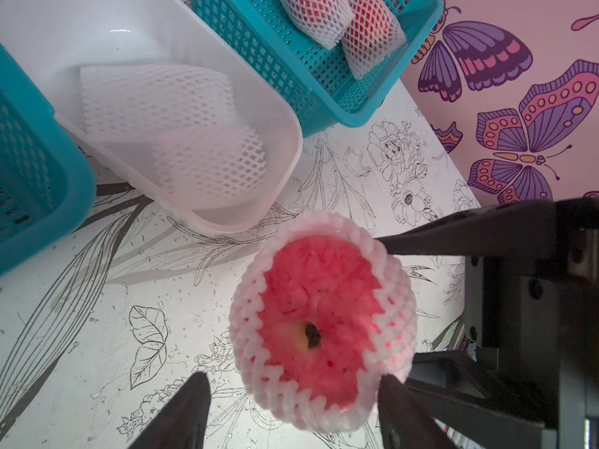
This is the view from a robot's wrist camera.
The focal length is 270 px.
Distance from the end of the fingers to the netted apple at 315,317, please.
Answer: 2.4 centimeters.
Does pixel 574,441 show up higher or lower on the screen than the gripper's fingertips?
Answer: Lower.
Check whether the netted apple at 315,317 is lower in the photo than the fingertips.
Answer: No.
